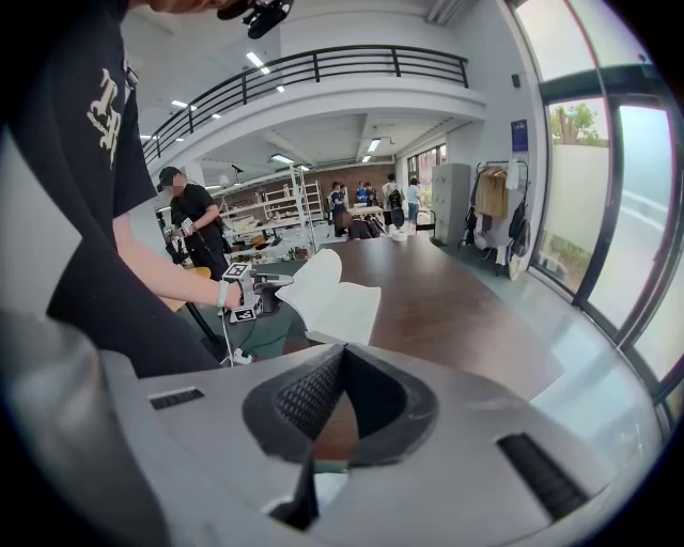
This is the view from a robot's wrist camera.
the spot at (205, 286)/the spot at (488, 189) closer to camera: spot at (205, 286)
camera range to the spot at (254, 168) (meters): 4.62
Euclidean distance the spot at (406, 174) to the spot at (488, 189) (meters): 4.23
